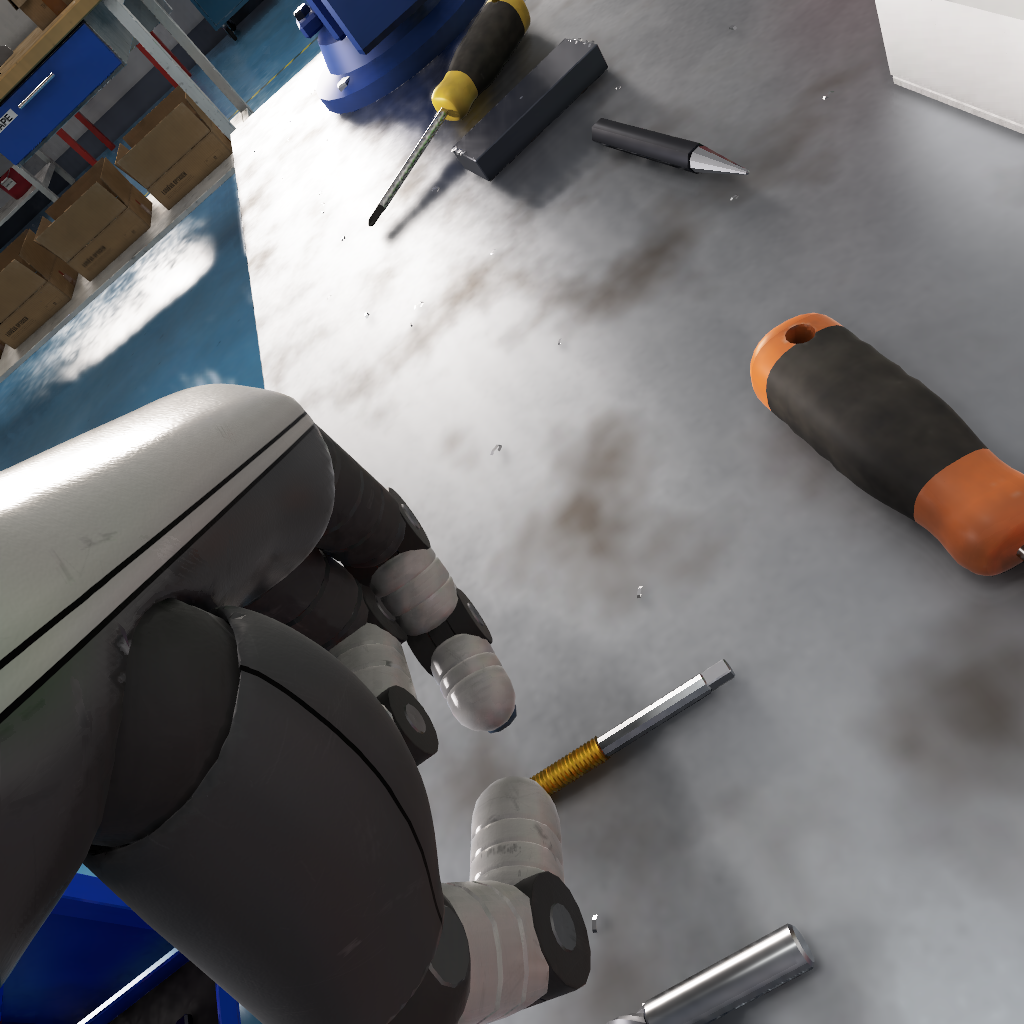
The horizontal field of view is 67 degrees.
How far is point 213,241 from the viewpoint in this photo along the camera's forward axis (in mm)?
3213

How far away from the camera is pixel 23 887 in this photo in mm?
76

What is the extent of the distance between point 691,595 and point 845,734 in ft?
0.210

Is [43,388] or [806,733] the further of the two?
[43,388]

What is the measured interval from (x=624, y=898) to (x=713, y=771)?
4.3 centimetres

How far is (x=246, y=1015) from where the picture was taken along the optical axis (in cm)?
117.2

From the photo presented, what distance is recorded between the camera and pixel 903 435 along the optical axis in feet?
0.690

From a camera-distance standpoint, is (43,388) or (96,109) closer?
(43,388)

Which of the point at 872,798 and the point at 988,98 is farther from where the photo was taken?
the point at 988,98

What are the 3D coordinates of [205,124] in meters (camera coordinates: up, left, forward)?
(1.572, 1.243, 3.133)

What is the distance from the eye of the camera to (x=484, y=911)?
0.149m

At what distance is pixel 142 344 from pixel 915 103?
318.6cm

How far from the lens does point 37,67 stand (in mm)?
2466

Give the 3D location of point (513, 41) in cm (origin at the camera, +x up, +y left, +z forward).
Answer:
(33.8, -0.1, 55.5)

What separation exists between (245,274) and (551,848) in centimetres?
295.8

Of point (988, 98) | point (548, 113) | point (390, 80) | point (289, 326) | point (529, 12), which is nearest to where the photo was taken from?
point (988, 98)

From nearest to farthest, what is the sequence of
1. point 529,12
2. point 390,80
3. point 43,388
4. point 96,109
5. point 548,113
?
point 548,113
point 529,12
point 390,80
point 43,388
point 96,109

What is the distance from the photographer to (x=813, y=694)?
0.706ft

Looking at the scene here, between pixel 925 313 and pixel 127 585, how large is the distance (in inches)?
10.25

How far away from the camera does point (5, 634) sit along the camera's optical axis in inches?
3.15

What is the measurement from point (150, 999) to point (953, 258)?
134.1 cm

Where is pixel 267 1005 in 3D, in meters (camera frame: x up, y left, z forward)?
(-0.070, 0.035, 0.110)

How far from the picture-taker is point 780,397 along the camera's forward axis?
0.801 ft
